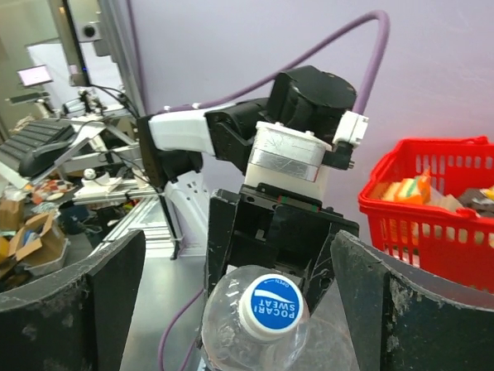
### gripper moves left: farther from the white cap seen at (270, 305)?
A) No
B) Yes
B

### With fingertips that can travel 2cm in a straight line, would the gripper manage to reach the blue-labelled bottle?
A) Yes
B) No
B

